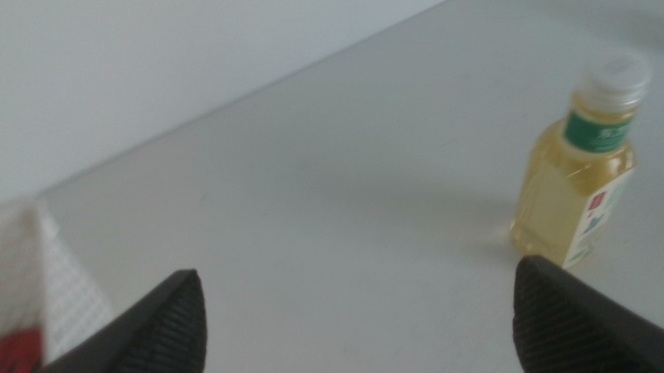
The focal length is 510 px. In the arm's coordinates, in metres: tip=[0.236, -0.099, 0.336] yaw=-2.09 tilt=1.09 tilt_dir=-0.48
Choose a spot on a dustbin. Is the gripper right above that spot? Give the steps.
Dustbin: pixel (28, 283)
Where the gripper would land: below the picture
Gap right in the picture ≈ -0.306 m
Gap up in the picture ≈ 0.171 m
Picture right, in the arm's axes = (cos(yaw), sin(yaw)) = (cos(-2.09), sin(-2.09)) = (-0.496, -0.868)
Picture up, in the arm's axes = (-sin(yaw), cos(yaw)) = (0.868, -0.496)
Move = gap right × picture right + gap up × picture up = -0.306 × (-0.496, -0.868) + 0.171 × (0.868, -0.496) = (0.300, 0.181) m
Target = tip + move = (0.236, -0.099) + (0.300, 0.181) = (0.536, 0.082) m
Distance to move = √(0.300² + 0.181²) = 0.350 m
Lined up (within 0.02 m)? 0.350 ≥ 0.02, so no
